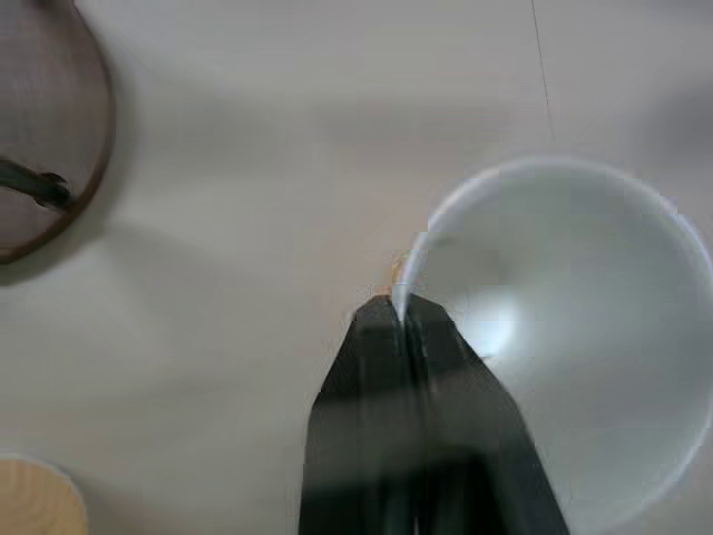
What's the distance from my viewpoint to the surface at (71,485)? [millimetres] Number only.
136
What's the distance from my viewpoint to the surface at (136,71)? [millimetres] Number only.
154
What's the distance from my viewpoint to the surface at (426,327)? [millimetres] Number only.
75
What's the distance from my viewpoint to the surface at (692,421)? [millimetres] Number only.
93
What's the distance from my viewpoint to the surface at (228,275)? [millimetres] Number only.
165
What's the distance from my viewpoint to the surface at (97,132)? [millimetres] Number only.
149
